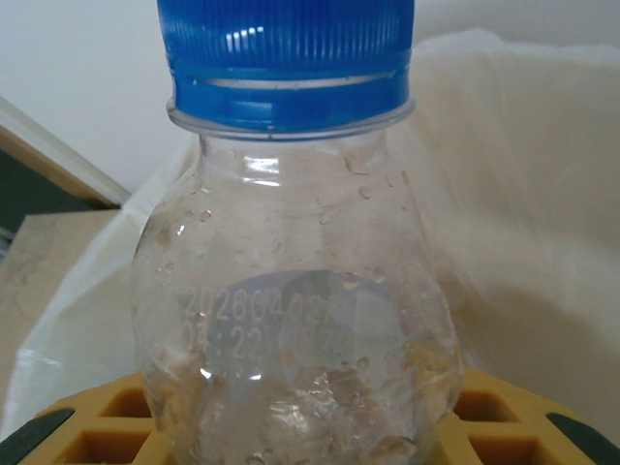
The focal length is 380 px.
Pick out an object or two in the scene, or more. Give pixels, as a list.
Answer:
- blue-capped bottle (291, 252)

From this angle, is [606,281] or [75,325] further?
[606,281]

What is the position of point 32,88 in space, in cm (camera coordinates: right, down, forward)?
(-32.7, -16.8, 44.9)

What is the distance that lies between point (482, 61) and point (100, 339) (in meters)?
0.182

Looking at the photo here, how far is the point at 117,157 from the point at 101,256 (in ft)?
1.508

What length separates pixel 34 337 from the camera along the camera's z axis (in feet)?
0.468

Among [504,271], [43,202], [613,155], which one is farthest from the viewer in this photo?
[43,202]

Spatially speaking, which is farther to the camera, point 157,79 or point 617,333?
point 157,79

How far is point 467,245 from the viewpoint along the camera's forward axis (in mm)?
235

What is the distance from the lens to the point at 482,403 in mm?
70

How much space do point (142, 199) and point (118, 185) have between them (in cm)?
54.4

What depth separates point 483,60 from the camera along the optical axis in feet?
0.451

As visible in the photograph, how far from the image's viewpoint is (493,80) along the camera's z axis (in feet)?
0.463

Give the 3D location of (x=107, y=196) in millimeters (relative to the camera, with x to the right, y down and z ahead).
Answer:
(-354, -60, 669)

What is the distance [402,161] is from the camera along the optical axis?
0.189 meters

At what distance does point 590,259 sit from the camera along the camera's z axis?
0.183 metres

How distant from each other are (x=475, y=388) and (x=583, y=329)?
198 mm

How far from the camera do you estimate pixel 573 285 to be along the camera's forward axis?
0.204m
